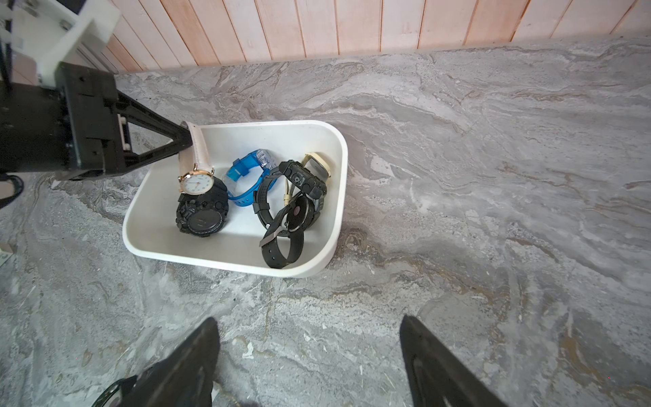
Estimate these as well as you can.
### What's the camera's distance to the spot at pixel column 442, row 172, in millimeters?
272 mm

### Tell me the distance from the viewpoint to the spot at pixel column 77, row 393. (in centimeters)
25.1 cm

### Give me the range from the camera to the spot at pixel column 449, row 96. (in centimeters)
32.1 cm

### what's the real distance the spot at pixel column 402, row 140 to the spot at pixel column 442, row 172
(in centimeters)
6.5 cm

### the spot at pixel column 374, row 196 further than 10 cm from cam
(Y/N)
Y

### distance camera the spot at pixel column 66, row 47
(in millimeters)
168 mm

